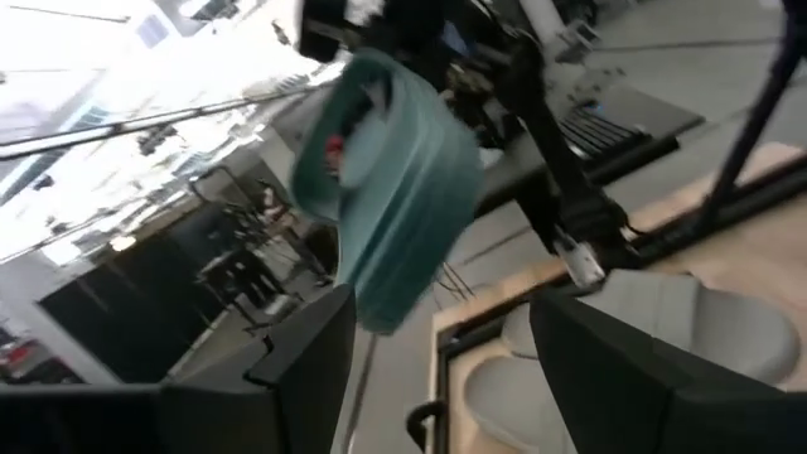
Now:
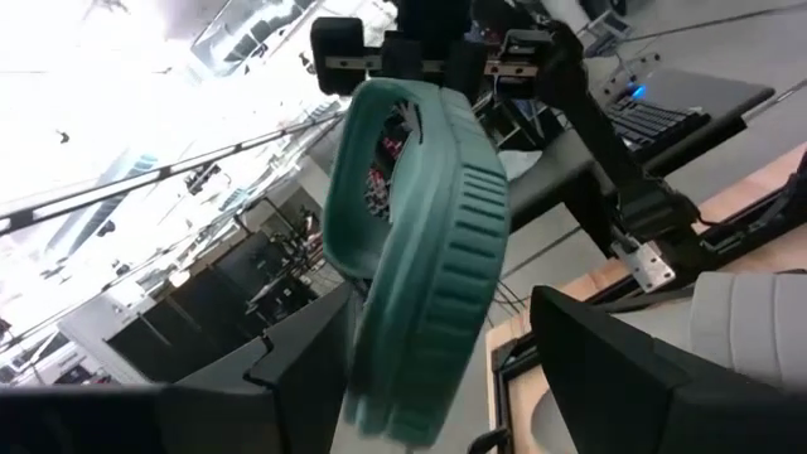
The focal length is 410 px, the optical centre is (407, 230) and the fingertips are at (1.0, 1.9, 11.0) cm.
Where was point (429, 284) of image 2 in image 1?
[402, 255]
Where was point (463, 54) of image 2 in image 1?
[432, 53]
